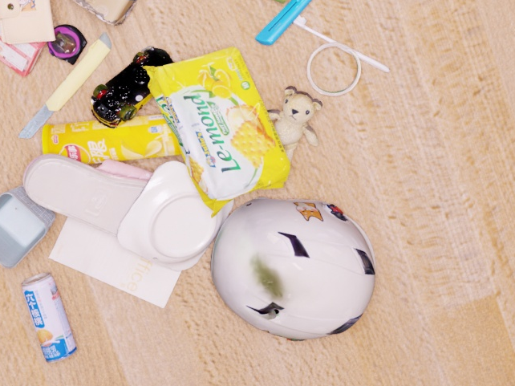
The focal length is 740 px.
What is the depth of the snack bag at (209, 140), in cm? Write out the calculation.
Edges: (190, 59), (249, 192)
True span across the line of sight ≈ 22.1 cm
Span in pixels = √((249 − 190)² + (192 − 59)²) = 145 px
Depth = focal length × true span / span in pixels = 740 × 22.1 / 145 = 112.8 cm
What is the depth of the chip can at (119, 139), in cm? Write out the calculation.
Edges: (41, 148), (175, 136)
True span across the line of sight ≈ 21.0 cm
Span in pixels = √((175 − 41)² + (148 − 136)²) = 135 px
Depth = focal length × true span / span in pixels = 740 × 21.0 / 135 = 115.1 cm
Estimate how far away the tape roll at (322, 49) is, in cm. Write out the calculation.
Edges: (306, 69), (362, 69)
True span across the line of sight ≈ 9.0 cm
Span in pixels = 362 − 306 = 56 px
Depth = focal length × true span / span in pixels = 740 × 9.0 / 56 = 118.9 cm
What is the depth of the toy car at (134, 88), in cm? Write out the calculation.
Edges: (95, 118), (170, 56)
True span across the line of sight ≈ 15.1 cm
Span in pixels = √((170 − 95)² + (118 − 56)²) = 97 px
Depth = focal length × true span / span in pixels = 740 × 15.1 / 97 = 115.2 cm
